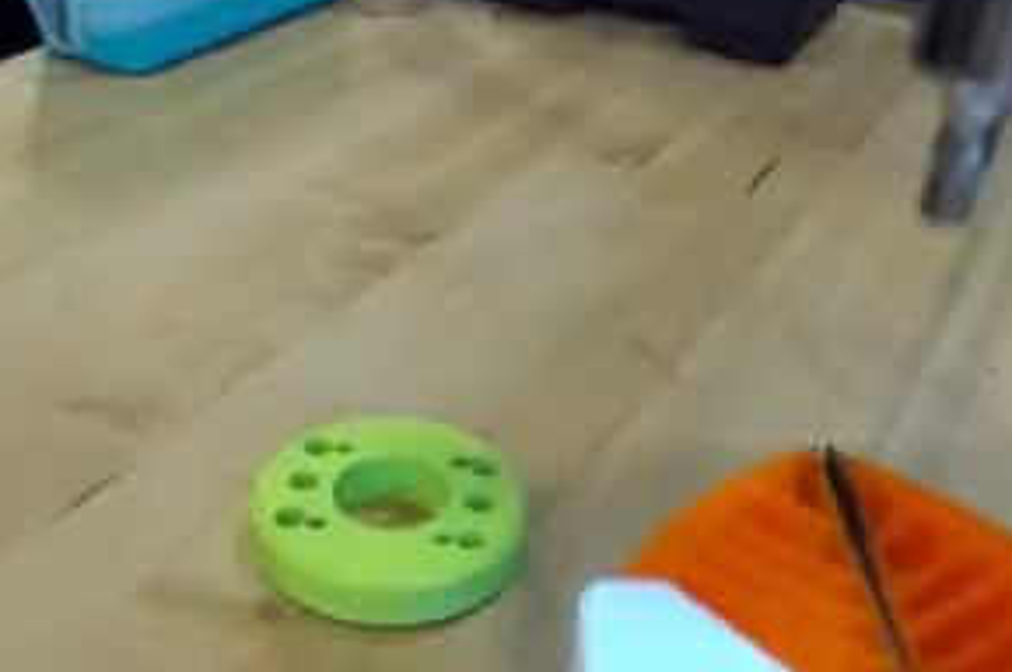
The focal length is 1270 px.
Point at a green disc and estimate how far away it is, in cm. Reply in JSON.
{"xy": [383, 498], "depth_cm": 44.2}
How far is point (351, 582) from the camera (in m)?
0.390
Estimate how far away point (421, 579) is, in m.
0.393
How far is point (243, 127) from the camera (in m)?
0.721
